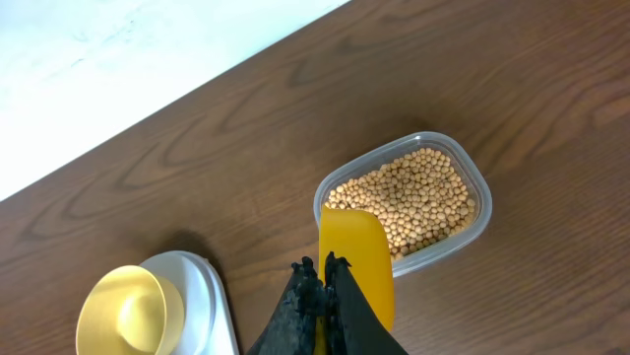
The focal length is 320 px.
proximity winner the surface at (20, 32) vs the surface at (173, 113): surface at (20, 32)
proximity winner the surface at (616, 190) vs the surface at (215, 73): surface at (616, 190)
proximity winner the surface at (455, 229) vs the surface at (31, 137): surface at (455, 229)
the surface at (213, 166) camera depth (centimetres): 47.8
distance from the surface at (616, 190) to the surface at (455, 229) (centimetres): 17.5
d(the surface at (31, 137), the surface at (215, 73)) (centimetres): 30.7
